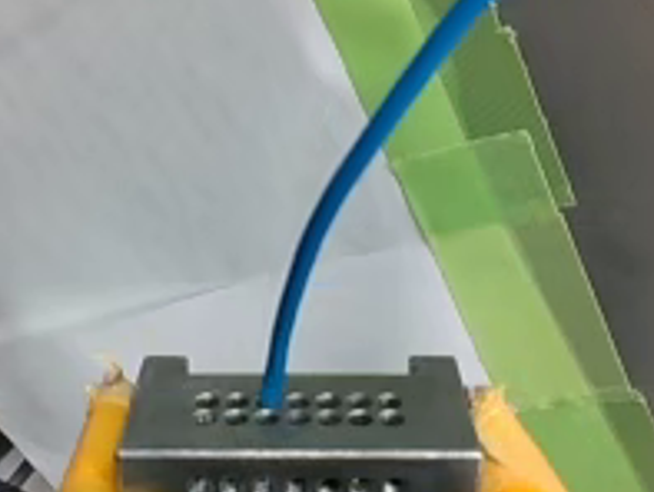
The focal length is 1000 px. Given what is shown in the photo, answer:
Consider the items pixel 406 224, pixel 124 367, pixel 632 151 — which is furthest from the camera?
pixel 124 367

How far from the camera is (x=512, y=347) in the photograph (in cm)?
30.0

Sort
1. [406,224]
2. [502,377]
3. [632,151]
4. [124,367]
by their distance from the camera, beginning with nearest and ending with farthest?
[632,151], [406,224], [502,377], [124,367]

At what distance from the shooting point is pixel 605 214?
0.26 m

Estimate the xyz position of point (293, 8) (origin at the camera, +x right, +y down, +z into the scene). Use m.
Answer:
(-0.009, -0.061, 0.259)

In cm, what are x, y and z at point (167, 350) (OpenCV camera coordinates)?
(-5.9, 3.9, 36.9)

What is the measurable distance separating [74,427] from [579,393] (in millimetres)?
233

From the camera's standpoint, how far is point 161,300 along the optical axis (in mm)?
353

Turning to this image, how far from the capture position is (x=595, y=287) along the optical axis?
27.8 centimetres

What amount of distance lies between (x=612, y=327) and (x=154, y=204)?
146 mm

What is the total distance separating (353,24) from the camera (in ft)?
0.84

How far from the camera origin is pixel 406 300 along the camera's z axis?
0.30 metres

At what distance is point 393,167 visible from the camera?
27.6cm

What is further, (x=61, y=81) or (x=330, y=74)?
(x=61, y=81)

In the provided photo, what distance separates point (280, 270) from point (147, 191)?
0.05 meters

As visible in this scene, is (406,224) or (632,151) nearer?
(632,151)

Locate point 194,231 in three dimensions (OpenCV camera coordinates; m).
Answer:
(-0.043, -0.005, 0.323)

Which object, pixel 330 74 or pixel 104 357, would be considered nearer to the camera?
pixel 330 74

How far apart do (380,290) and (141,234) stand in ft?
0.28

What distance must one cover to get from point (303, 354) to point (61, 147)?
105 mm

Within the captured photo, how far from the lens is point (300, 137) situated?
11.14 inches

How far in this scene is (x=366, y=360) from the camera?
1.064ft

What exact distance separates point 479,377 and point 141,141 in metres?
0.13
